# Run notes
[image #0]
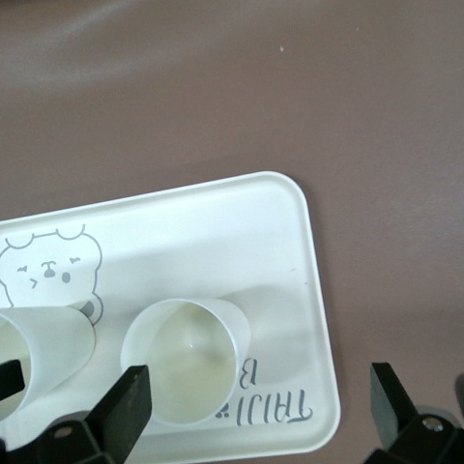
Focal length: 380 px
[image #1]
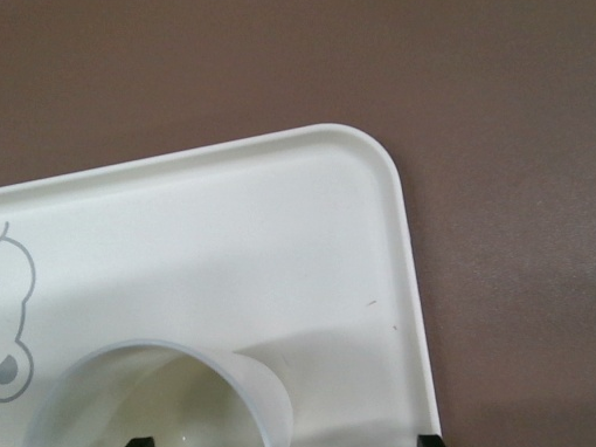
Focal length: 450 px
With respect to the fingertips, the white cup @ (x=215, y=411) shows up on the left side of the frame.
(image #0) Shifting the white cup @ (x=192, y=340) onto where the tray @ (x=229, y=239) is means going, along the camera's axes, 2.9 cm to the right, 8.3 cm up and 0.6 cm forward.
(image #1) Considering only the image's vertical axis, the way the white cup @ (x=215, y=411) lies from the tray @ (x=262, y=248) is down.
